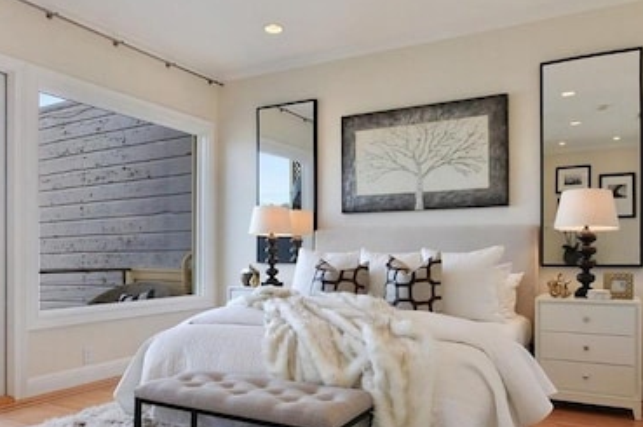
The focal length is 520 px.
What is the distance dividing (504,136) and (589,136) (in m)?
0.61

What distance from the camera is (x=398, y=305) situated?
127 inches

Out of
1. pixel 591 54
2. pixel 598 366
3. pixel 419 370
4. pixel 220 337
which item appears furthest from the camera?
pixel 591 54

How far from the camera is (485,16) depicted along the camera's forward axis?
406 cm

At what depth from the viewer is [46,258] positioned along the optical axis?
4061 millimetres

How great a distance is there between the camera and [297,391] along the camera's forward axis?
2.12m

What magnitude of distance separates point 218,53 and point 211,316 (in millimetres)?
2901

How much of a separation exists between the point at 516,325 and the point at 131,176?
367cm

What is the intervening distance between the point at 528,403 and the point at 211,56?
13.6 feet

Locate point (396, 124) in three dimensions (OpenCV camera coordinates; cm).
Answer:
(66, -76, 450)

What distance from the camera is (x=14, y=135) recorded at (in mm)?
3762

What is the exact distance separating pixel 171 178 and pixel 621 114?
3.95 meters

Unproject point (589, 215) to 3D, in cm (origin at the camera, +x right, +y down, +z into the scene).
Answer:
(171, 2, 322)

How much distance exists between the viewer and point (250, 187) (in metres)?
5.30

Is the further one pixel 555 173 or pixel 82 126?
pixel 82 126

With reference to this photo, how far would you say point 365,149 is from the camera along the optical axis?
4648 millimetres

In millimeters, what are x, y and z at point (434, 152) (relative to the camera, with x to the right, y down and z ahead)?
(952, -498, 4315)

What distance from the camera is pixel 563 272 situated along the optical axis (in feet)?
12.3

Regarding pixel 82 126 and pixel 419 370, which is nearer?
pixel 419 370

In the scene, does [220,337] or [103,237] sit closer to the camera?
[220,337]

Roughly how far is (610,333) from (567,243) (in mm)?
798

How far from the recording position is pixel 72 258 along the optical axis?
444 centimetres

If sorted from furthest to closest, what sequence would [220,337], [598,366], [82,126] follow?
1. [82,126]
2. [598,366]
3. [220,337]
